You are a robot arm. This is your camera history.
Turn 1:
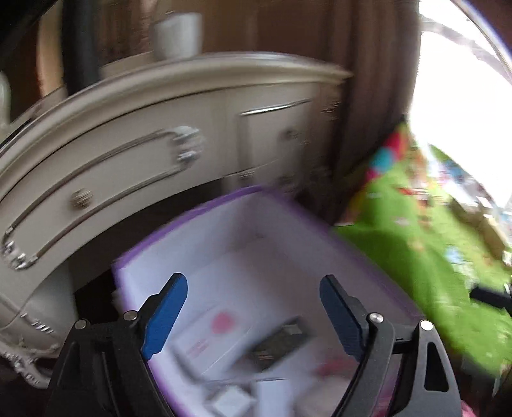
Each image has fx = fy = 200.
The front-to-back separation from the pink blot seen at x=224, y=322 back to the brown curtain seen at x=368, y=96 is 10 cm.
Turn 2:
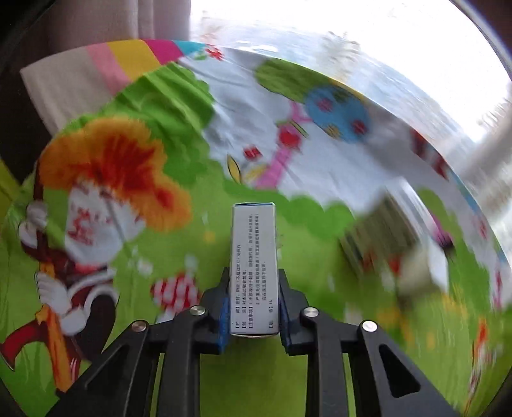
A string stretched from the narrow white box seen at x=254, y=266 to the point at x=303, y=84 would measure 25 cm.
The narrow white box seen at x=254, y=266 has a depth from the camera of 10 cm.
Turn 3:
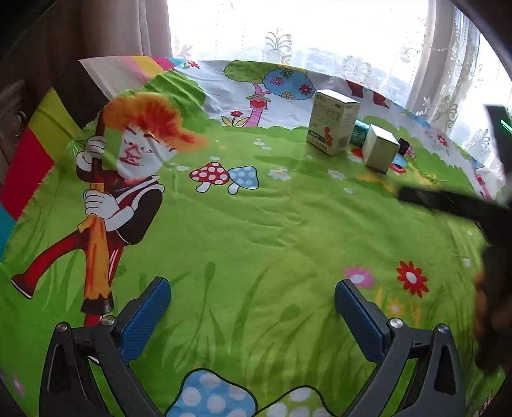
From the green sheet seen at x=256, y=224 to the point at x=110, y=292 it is 12 cm.
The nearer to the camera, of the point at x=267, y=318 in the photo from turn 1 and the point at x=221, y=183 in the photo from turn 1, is the point at x=267, y=318 in the photo from turn 1.
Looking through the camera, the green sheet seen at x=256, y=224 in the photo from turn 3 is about 15 cm away.
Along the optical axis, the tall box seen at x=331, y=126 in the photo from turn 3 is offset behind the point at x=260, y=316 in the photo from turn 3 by 8 cm.
